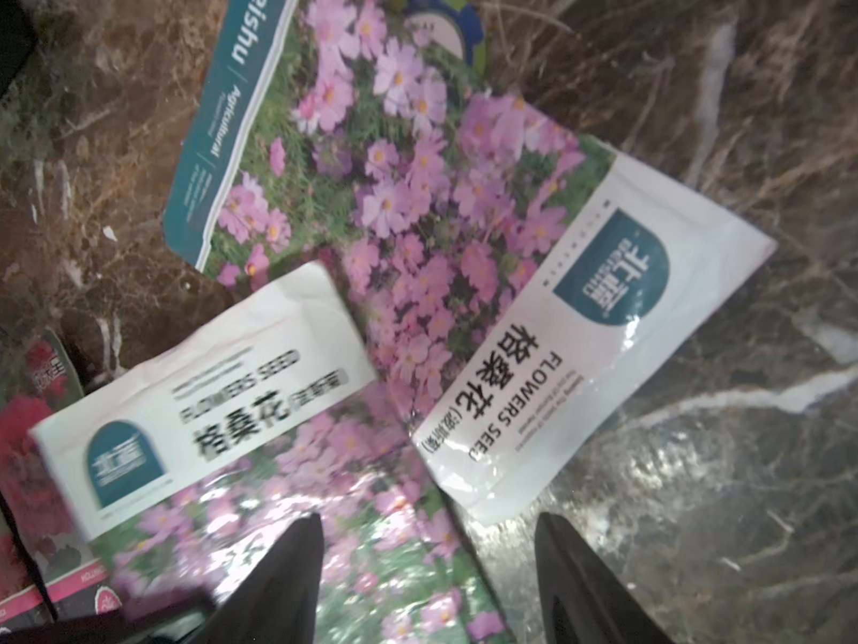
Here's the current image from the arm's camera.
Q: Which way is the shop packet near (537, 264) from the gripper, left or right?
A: Right.
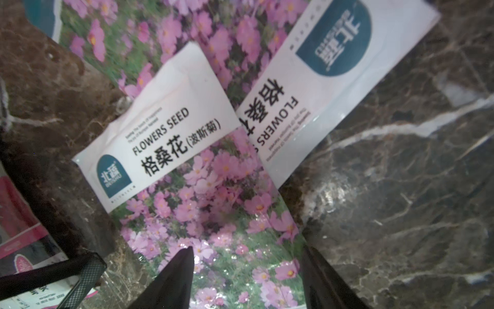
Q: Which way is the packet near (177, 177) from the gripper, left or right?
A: Left.
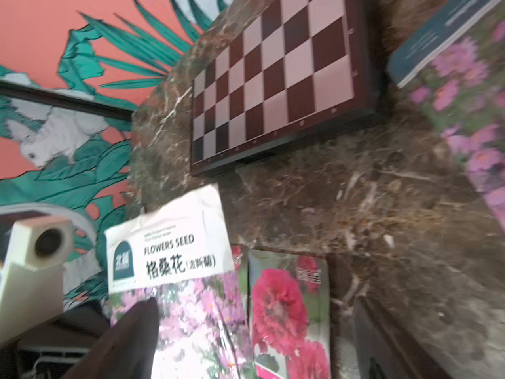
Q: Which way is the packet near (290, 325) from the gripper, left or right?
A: Right.
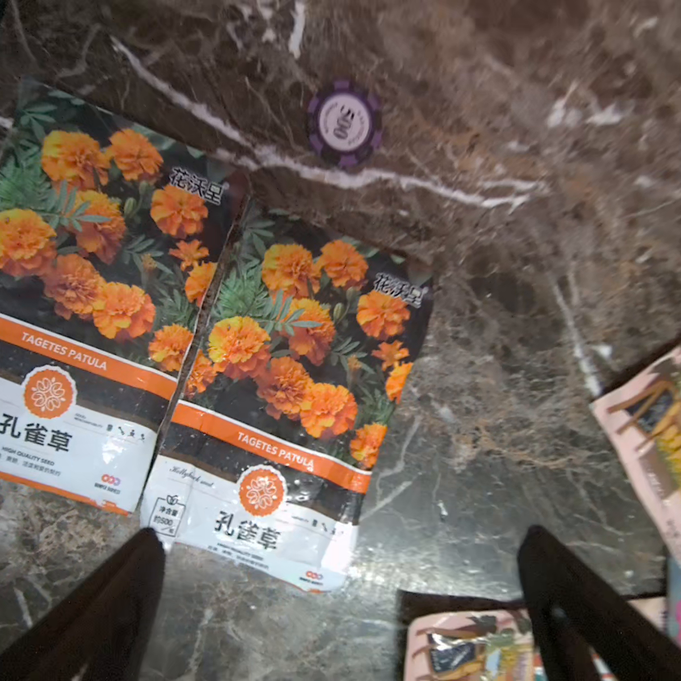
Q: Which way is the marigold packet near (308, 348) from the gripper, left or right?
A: Left.
